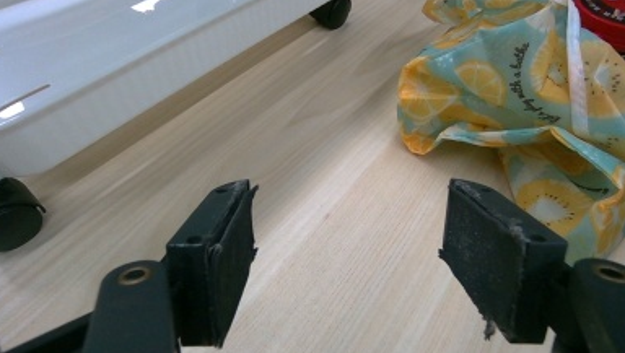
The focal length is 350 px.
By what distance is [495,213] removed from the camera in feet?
0.26

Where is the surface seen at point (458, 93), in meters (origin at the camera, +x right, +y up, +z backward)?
(0.089, 0.051, -0.213)

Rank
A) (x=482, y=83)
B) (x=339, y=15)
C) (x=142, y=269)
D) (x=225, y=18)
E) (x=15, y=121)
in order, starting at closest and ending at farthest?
(x=142, y=269) < (x=15, y=121) < (x=482, y=83) < (x=225, y=18) < (x=339, y=15)

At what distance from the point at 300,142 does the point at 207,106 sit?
8.2cm

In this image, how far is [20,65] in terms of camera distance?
250 mm

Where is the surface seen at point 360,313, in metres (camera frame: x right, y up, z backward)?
(0.026, -0.072, -0.186)

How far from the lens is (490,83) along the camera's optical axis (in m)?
0.20

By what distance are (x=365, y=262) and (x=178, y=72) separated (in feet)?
0.53

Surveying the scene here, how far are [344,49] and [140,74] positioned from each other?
193 mm

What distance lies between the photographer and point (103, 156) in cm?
24.7

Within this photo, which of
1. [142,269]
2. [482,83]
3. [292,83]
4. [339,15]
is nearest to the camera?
[142,269]

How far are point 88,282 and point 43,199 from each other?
7.1cm

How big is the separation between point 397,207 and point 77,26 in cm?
28.8

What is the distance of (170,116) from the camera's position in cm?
27.2

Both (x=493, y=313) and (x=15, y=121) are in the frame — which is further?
(x=15, y=121)

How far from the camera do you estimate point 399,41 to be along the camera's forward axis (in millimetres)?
345

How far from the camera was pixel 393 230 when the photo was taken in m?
0.22

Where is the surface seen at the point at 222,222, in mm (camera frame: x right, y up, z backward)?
(-20, -10, -79)

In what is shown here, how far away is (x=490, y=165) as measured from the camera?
0.25m

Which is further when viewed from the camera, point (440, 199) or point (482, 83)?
point (440, 199)

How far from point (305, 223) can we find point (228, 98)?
13.1cm

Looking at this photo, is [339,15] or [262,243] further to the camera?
[339,15]

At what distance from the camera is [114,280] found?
0.215 feet
